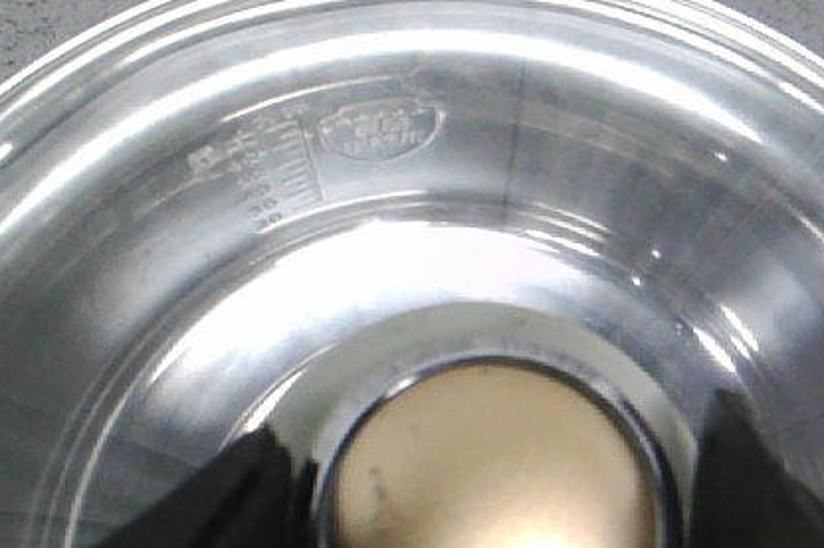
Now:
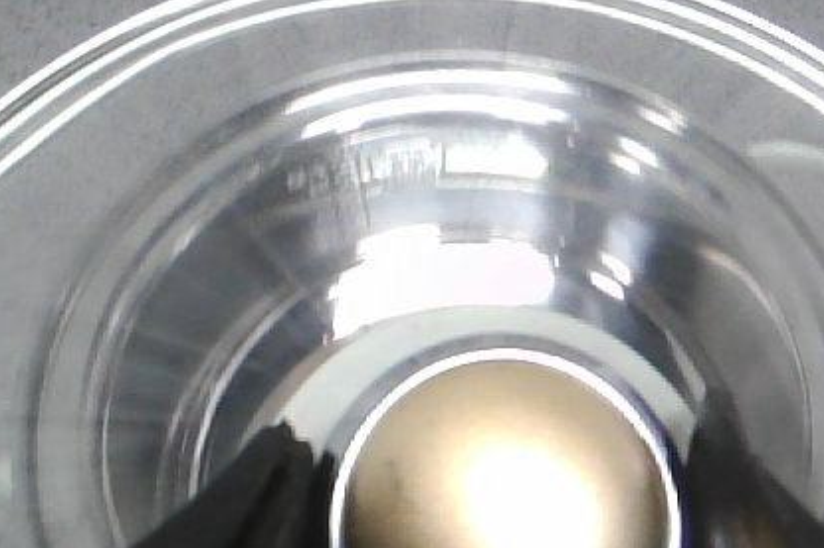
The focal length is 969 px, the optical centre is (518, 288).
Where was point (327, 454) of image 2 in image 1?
moved
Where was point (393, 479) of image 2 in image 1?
moved
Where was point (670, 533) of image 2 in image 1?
moved
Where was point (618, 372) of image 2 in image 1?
moved
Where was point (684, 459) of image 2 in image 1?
on the gripper
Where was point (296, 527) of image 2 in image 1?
on the gripper
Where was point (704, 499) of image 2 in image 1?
on the gripper
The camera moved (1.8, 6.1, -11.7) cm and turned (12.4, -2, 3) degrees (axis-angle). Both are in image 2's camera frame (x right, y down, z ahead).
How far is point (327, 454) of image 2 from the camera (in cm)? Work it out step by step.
Same point in image 1: it moved, so can't triangulate
Estimated depth ~ 11.4 cm
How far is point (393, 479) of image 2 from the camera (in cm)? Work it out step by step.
Same point in image 1: it moved, so can't triangulate
Estimated depth ~ 11.1 cm
